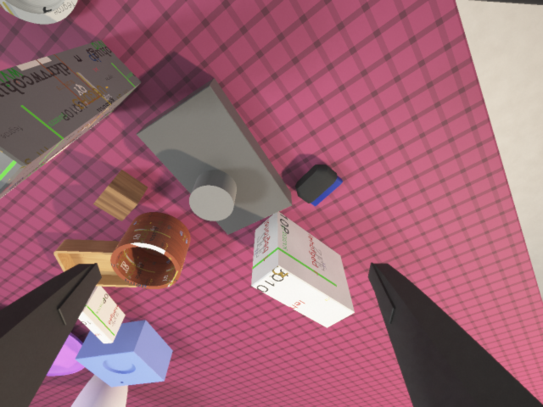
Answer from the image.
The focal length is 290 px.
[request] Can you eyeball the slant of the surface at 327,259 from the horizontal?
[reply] Roughly 90°
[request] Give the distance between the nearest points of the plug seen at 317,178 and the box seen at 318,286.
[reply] Roughly 2.6cm
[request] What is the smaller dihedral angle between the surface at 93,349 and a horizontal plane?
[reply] Roughly 90°
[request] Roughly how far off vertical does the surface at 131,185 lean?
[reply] Roughly 0°
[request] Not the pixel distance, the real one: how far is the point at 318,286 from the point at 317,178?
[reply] Roughly 8.1cm
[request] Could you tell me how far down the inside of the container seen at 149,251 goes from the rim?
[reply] Roughly 3.4cm
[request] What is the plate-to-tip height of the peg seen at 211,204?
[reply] Roughly 2.0cm
